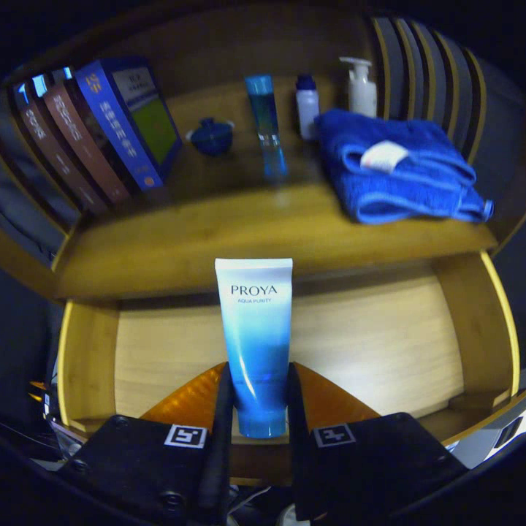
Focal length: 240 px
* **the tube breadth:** 3.4 centimeters
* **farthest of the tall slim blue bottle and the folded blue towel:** the tall slim blue bottle
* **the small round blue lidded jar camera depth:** 27.5 centimeters
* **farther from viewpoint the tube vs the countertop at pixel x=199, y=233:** the countertop
